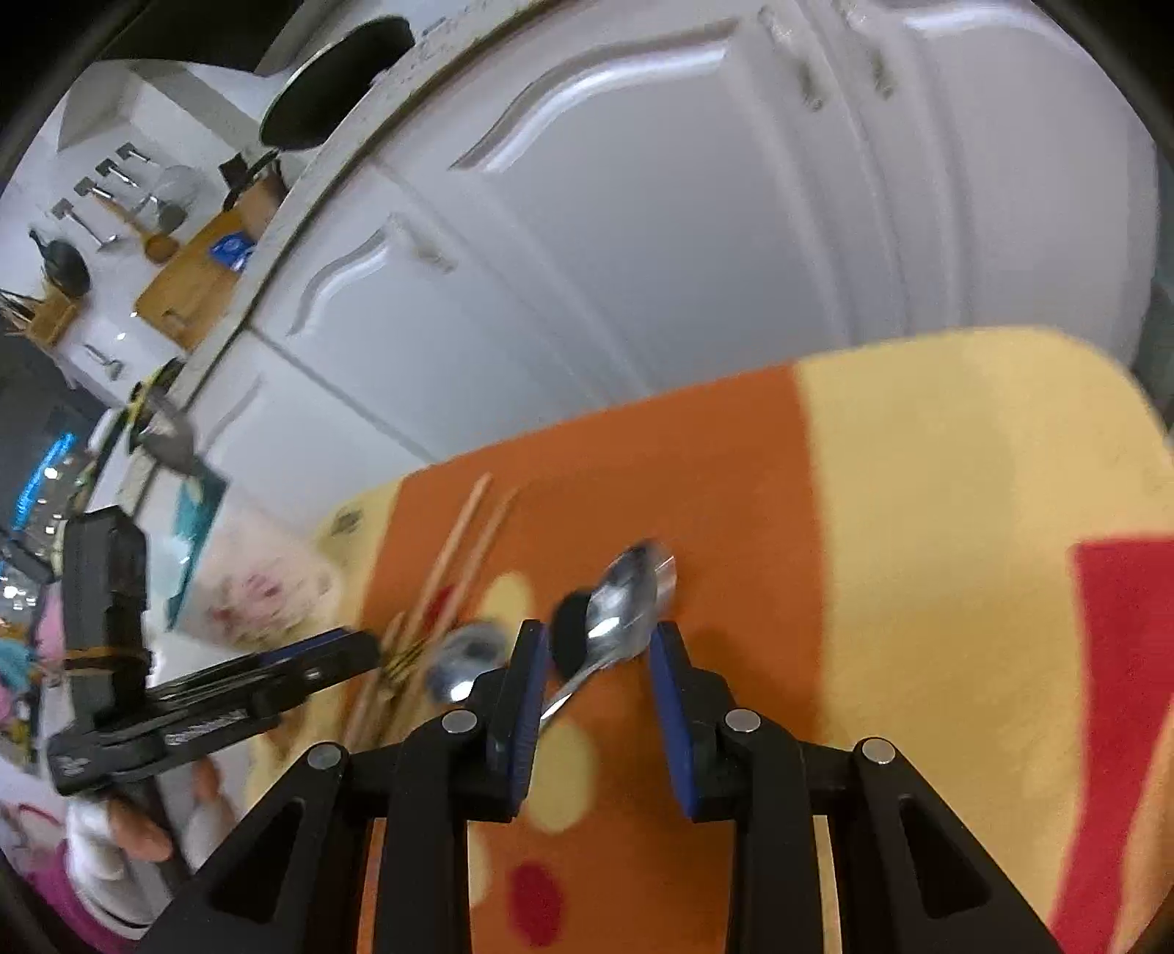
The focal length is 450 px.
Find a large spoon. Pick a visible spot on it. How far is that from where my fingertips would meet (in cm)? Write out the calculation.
Where the fingertips would meet: at (594, 645), depth: about 12.9 cm
Large spoon: at (625, 607), depth: about 14.2 cm
Ahead = object depth - fingertip depth = 14.2 - 12.9 = 1.3 cm
Right of the fingertips: about 1.0 cm
Down from the fingertips: about -0.9 cm
Straight-line distance = sqrt(ahead^2 + right^2 + down^2) = sqrt(1.3^2 + 1.0^2 + (-0.9)^2) = 1.9 cm
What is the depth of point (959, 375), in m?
0.116
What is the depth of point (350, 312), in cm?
55.6
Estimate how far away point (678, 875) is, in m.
0.101
